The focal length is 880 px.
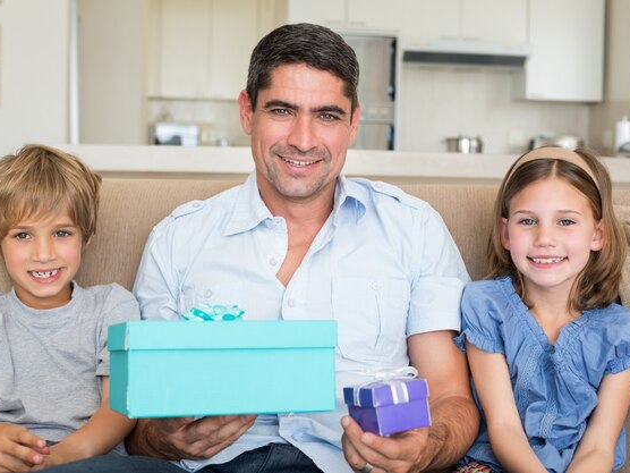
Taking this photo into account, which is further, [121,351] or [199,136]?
[199,136]

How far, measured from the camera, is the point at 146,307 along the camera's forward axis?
5.48 ft

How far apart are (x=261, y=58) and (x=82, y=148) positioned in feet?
7.16

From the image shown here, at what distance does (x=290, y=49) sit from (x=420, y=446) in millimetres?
772

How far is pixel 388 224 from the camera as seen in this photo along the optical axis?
67.2 inches

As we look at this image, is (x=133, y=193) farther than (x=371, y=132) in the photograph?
No

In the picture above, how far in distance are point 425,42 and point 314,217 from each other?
14.6 ft

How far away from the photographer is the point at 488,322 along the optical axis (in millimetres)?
1600

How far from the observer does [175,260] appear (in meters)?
1.70

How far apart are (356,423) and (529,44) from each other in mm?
5263

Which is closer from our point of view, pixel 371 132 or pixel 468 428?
pixel 468 428

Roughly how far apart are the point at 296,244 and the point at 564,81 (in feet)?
15.9

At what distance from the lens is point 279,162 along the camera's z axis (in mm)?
1678

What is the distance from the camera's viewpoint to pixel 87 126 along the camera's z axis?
19.5 ft

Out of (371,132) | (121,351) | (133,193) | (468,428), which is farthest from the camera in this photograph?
(371,132)

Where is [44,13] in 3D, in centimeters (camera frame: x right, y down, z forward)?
(-136, -112, 439)

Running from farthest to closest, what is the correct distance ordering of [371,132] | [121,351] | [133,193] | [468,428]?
[371,132] → [133,193] → [468,428] → [121,351]

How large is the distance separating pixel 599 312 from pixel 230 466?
0.72 metres

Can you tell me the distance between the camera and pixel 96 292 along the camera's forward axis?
5.51 ft

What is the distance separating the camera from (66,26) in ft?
14.5

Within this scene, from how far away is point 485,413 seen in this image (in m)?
1.54

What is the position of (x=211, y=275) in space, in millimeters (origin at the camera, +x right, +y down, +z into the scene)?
(-197, 73, 1668)

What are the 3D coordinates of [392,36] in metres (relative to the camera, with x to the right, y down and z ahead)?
(0.52, -1.34, 5.90)
